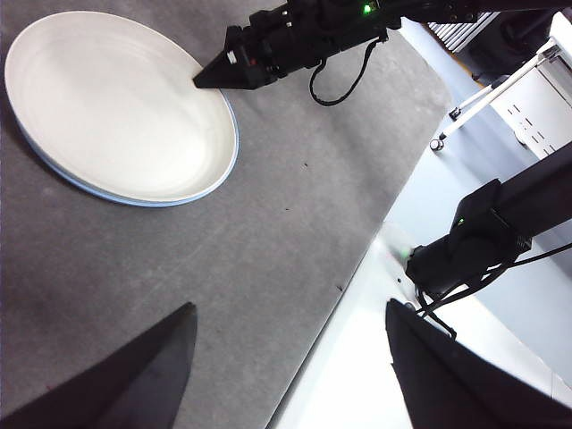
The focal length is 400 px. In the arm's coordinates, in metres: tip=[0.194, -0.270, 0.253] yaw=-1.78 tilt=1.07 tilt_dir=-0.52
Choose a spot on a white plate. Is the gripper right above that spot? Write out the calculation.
White plate: pixel (110, 107)
Where the gripper would land: (138, 428)
Offset right in the image ~ -0.087 m
Offset up in the image ~ 0.259 m
Image right, in the arm's axes = (cos(yaw), sin(yaw)) = (cos(-1.78), sin(-1.78)) = (-0.208, -0.978)
Image up, in the arm's axes = (-sin(yaw), cos(yaw)) = (0.978, -0.208)
Move = offset right * image right + offset up * image up = -0.087 * (-0.208, -0.978) + 0.259 * (0.978, -0.208) = (0.271, 0.031) m
Target = tip + move = (0.194, -0.270) + (0.271, 0.031) = (0.465, -0.239) m
Length of the move = sqrt(0.271**2 + 0.031**2) = 0.273 m
Lined up (within 0.02 m)? 0.273 >= 0.02, so no
